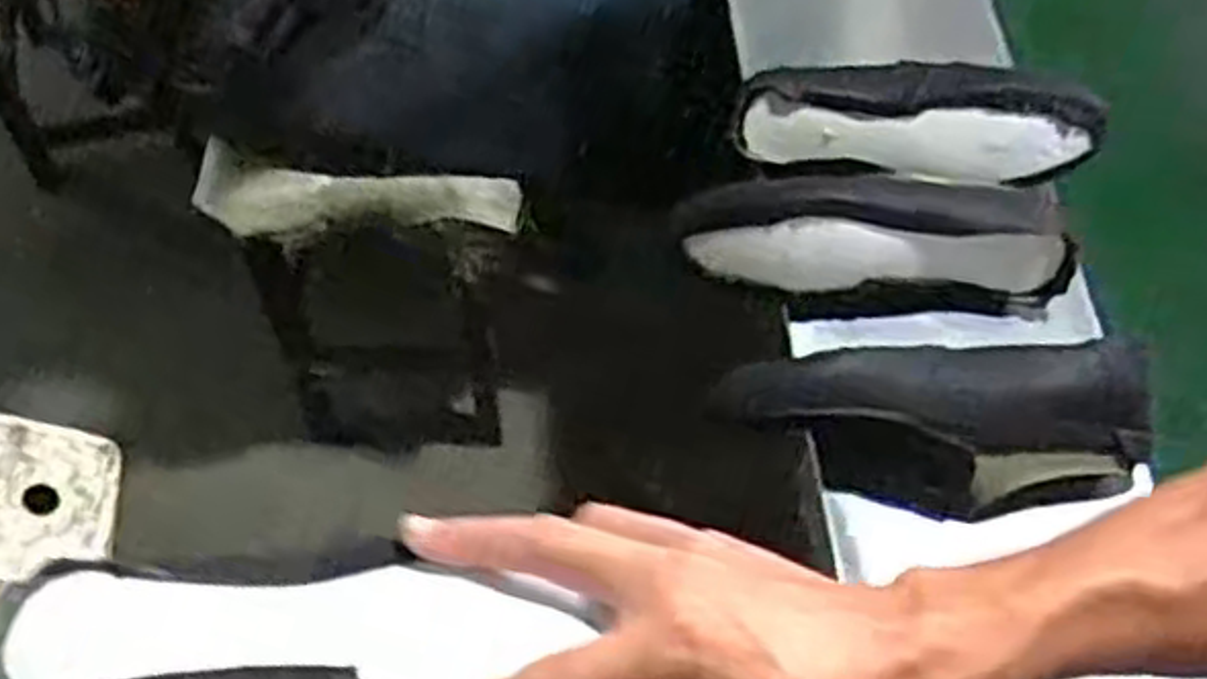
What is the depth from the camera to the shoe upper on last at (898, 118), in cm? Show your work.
Edge pixels: (738, 103), (1104, 134)
Real size parallel to the image plane ≈ 27.7 cm
Size in the image = sqrt((1104 - 738)^2 + (134 - 103)^2) = 367 px
Focal length ≈ 1270 px
Depth = focal length * real size / size in the image = 1270 * 27.7 / 367 = 95.9 cm
